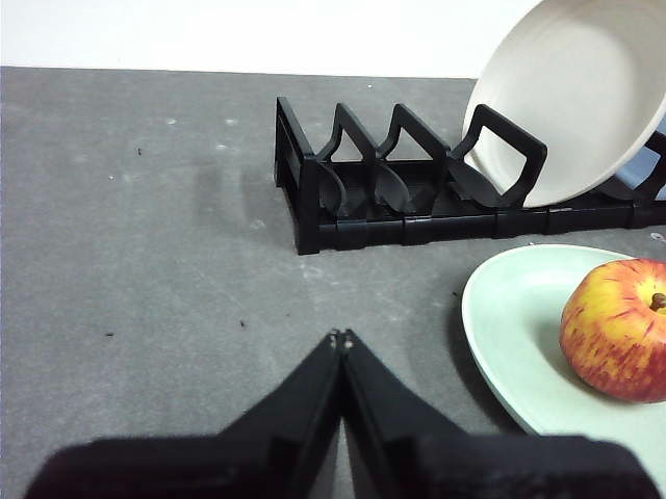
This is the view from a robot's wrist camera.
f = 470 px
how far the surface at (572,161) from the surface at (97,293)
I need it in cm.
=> I'd say 36.5cm.
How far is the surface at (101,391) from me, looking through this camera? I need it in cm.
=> Depth: 24.0cm.
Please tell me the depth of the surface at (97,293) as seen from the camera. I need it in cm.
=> 29.6cm from the camera.
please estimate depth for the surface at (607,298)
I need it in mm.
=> Its depth is about 238mm.
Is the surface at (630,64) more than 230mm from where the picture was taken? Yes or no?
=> Yes
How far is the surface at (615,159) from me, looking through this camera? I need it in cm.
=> Roughly 34.1cm from the viewpoint.
